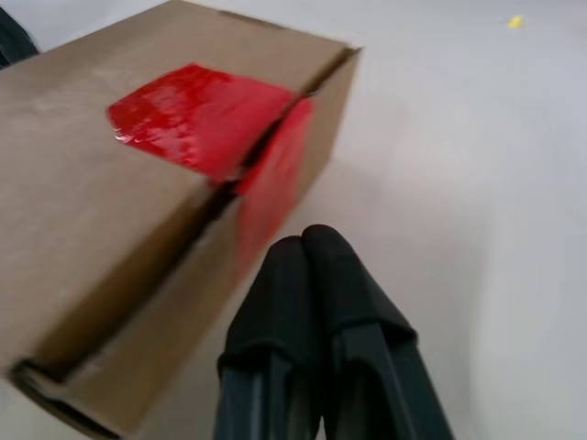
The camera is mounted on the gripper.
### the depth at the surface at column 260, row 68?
12.6cm.

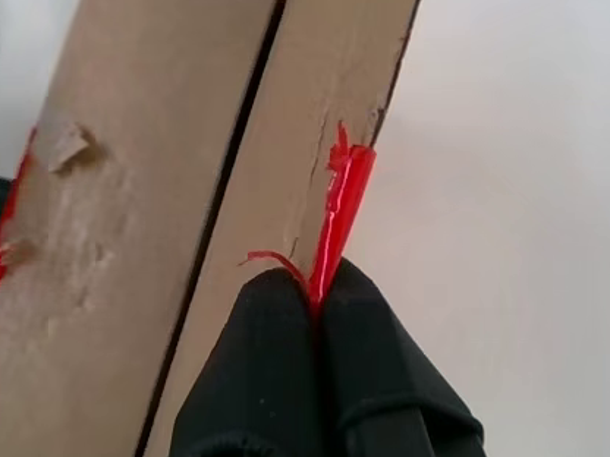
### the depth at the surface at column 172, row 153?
14.4cm.

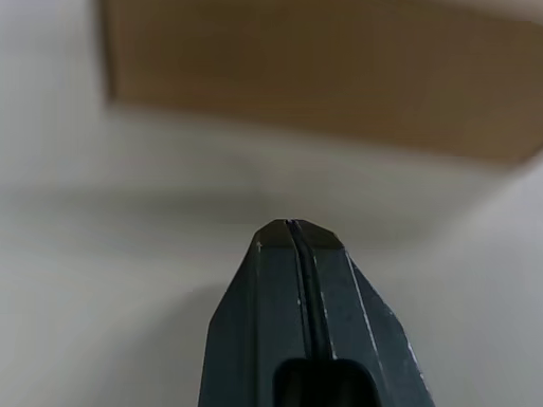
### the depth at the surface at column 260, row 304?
6.2cm.

